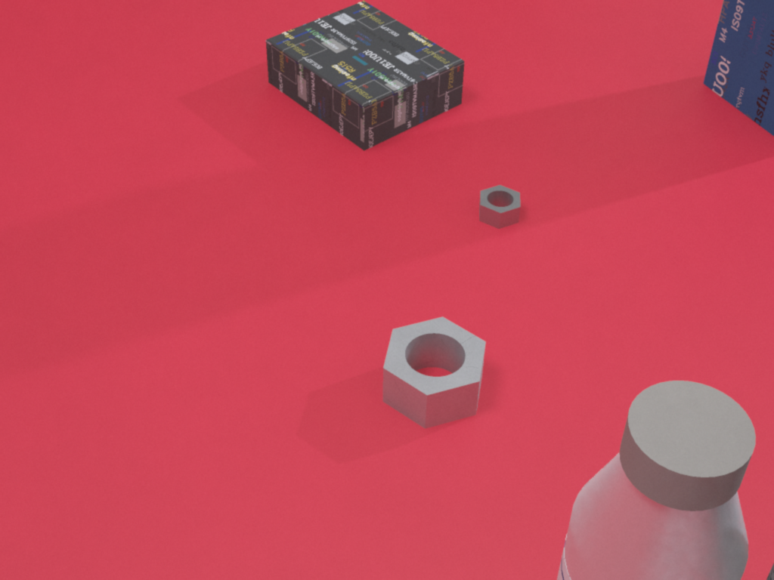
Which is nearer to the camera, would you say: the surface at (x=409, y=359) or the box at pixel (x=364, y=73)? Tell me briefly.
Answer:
The nearer one is the surface at (x=409, y=359).
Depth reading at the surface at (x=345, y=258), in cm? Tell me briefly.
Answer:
The surface at (x=345, y=258) sits about 52.0 cm away.
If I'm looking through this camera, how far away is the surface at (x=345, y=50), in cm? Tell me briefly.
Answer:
Approximately 60.1 cm.
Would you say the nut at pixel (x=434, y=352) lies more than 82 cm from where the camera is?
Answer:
No
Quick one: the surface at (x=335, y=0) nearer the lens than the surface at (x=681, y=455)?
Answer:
No
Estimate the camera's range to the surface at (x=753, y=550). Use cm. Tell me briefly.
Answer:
It's roughly 40.5 cm from the lens.
